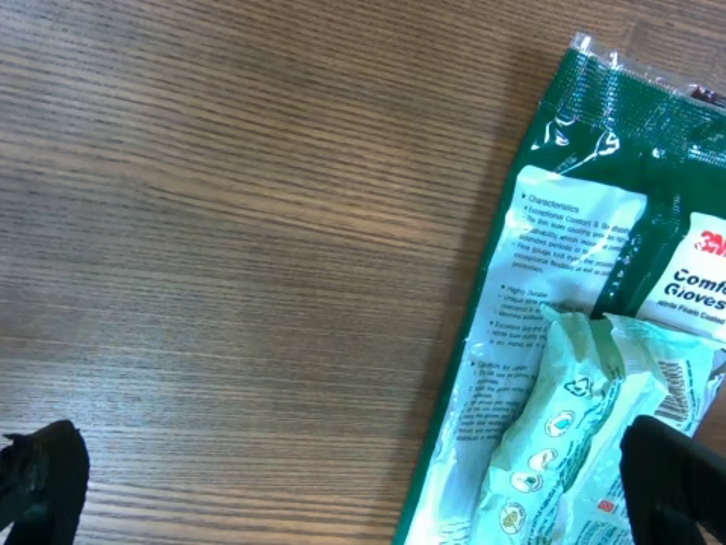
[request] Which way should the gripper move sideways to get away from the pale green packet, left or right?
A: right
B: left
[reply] B
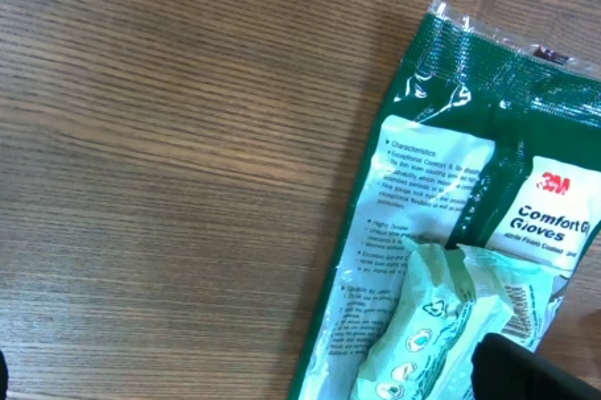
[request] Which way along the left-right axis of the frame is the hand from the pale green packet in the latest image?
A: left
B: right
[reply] A
